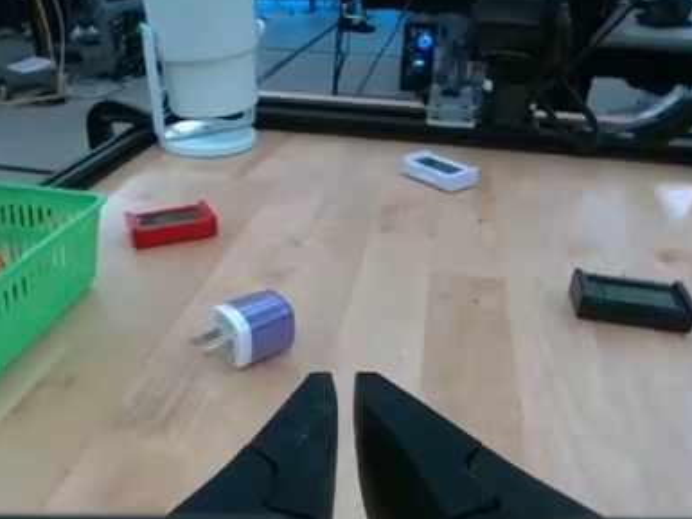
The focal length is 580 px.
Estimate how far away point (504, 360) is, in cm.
31.0
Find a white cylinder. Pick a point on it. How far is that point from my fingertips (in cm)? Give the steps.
Where the fingertips would meet: pixel (338, 391), depth ≈ 11.0 cm
White cylinder: pixel (198, 8), depth ≈ 51.3 cm
Forward = object depth - fingertip depth = 51.3 - 11.0 = 40.3 cm
Right of the fingertips ≈ -8.6 cm
Down from the fingertips ≈ -26.8 cm
Distance = √(forward² + right² + down²) = √(40.3² + (-8.6)² + (-26.8)²) = 49.2 cm
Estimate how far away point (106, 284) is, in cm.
37.4
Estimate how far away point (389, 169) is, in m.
0.556
